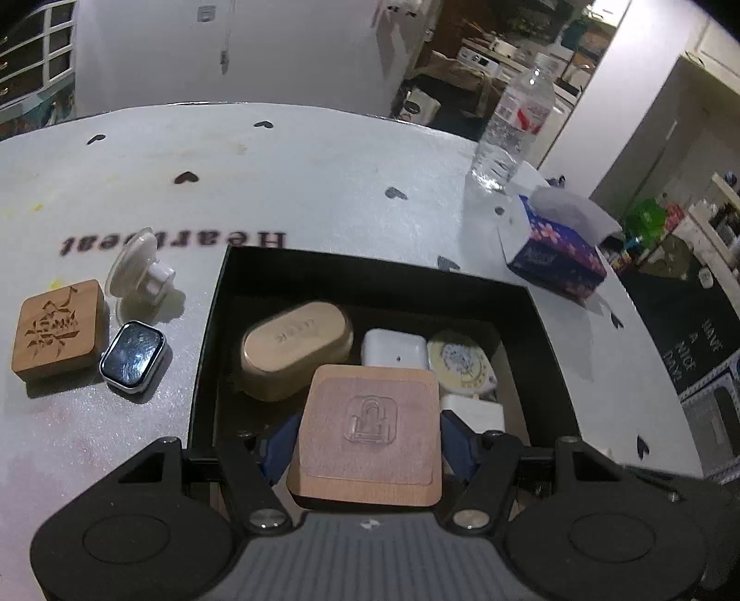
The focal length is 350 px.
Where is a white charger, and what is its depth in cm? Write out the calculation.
Pixel: (393, 349)
Opposite edges: (361, 347), (426, 350)
Size in the image = sqrt((426 - 361)**2 + (350 - 347)**2) = 65 px
Actual size ~ 4.1 cm
Depth = focal length * actual size / size in the image = 350 * 4.1 / 65 = 22.1 cm
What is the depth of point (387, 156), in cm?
42.0
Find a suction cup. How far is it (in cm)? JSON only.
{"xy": [139, 273], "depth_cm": 18.6}
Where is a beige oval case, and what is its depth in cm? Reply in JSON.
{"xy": [296, 354], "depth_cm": 17.7}
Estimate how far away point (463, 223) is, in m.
0.371
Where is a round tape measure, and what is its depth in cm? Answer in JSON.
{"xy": [463, 365], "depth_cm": 23.1}
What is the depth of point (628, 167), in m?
1.151
